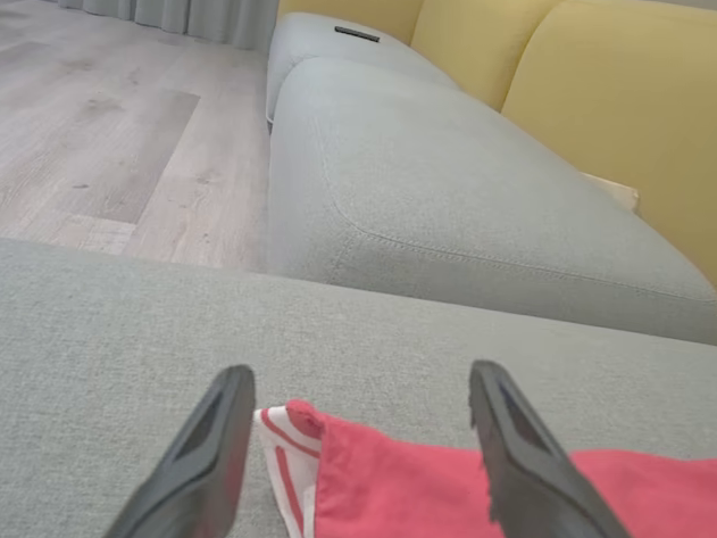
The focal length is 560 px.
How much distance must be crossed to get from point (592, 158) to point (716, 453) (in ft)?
3.13

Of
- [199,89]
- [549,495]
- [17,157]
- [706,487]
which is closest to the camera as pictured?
[549,495]

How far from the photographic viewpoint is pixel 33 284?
1.001 ft

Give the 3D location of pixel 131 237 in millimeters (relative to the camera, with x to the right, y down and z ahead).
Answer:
(-456, -63, 1125)

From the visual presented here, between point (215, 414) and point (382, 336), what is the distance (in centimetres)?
24.8

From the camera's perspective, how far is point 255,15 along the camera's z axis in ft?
11.35

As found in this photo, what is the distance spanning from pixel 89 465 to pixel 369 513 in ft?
0.35

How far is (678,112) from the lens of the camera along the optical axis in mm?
947

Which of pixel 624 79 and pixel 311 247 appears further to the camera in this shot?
pixel 624 79

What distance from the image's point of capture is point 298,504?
192mm

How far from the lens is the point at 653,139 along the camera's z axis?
988mm

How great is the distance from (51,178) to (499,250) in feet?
3.57

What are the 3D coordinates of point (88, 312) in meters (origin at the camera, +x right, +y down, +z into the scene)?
(-0.142, 0.023, 0.289)

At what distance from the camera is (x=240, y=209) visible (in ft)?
4.51

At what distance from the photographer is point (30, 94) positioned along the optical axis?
175.1cm

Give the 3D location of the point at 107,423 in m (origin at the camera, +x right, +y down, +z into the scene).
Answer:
(-0.102, 0.063, 0.219)

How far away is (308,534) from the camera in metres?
0.18

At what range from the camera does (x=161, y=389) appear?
0.799 ft

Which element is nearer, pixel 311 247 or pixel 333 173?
pixel 311 247

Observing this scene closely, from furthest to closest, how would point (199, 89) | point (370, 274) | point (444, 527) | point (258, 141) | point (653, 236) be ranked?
point (199, 89)
point (258, 141)
point (653, 236)
point (370, 274)
point (444, 527)

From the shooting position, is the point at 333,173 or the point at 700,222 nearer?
the point at 333,173

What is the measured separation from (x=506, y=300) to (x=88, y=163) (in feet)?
3.88

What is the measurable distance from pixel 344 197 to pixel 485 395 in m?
0.57
